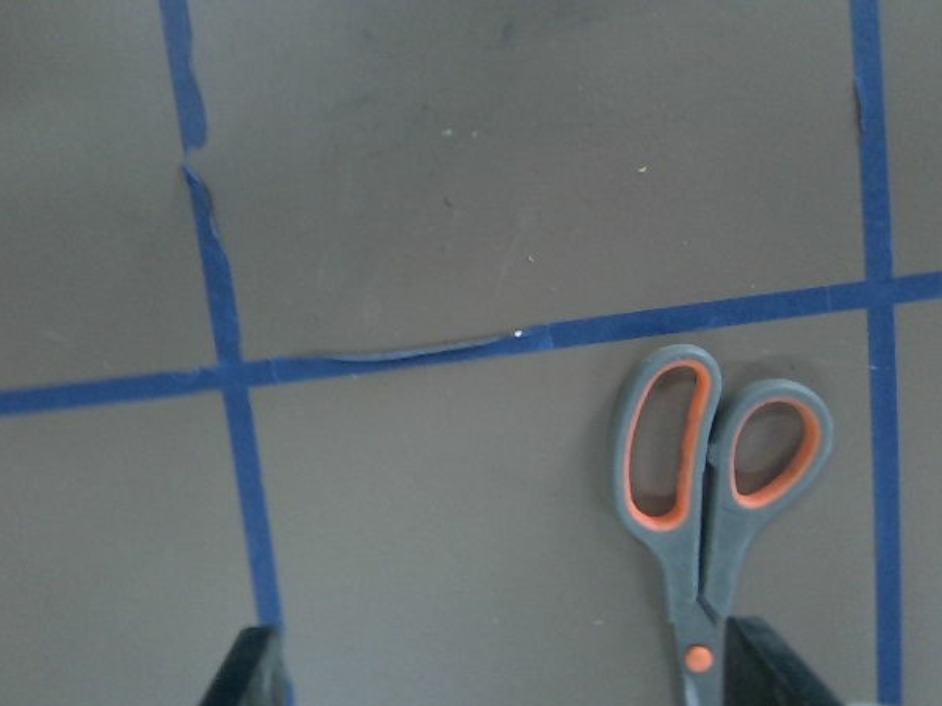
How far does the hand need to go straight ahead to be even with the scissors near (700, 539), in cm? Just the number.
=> 11.9
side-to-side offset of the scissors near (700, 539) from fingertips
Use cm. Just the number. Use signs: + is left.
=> -8.5
